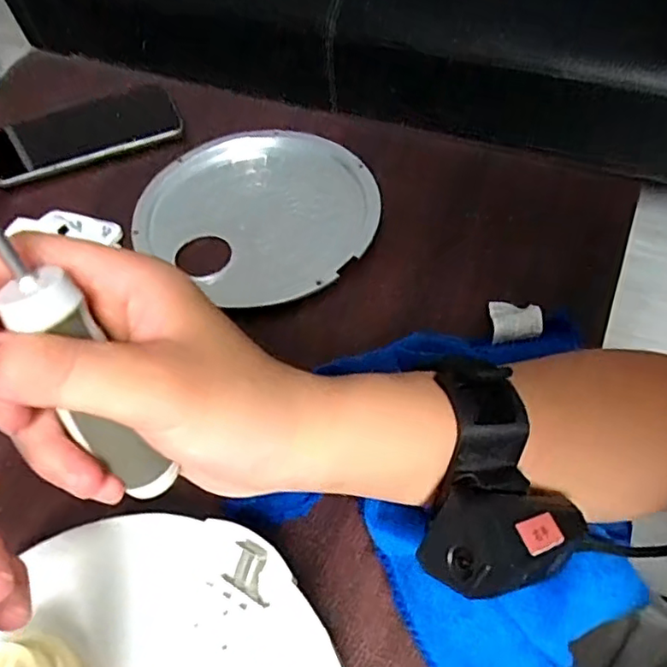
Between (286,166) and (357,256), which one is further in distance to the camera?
(286,166)

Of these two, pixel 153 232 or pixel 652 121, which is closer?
pixel 153 232

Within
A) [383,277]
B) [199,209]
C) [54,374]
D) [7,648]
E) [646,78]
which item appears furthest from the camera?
[646,78]

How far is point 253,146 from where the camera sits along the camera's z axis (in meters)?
0.496

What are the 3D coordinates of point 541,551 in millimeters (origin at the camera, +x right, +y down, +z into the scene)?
(76, 79, 218)

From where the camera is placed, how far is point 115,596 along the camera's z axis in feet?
0.941

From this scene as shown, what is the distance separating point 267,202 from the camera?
46.9 cm

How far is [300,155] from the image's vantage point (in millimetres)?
493

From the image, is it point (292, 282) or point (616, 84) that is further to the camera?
point (616, 84)

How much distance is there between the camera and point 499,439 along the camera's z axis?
24.1 cm

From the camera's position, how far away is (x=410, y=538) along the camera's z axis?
276 mm

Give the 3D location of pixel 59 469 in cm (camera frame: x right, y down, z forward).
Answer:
(-8.4, 4.2, 18.3)

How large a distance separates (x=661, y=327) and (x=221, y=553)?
1291mm

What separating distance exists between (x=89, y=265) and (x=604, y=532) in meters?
0.259

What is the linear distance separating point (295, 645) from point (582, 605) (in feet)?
0.432

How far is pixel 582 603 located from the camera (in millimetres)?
273

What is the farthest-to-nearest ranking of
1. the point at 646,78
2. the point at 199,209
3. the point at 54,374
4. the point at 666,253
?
the point at 666,253 → the point at 646,78 → the point at 199,209 → the point at 54,374

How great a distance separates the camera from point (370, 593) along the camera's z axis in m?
0.305

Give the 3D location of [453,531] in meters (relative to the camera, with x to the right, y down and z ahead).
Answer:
(0.043, 0.071, 0.213)

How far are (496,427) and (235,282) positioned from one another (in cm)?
23.6

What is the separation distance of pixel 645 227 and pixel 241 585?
126.2 cm

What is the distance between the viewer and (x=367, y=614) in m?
0.299

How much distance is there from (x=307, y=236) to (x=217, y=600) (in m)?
0.259
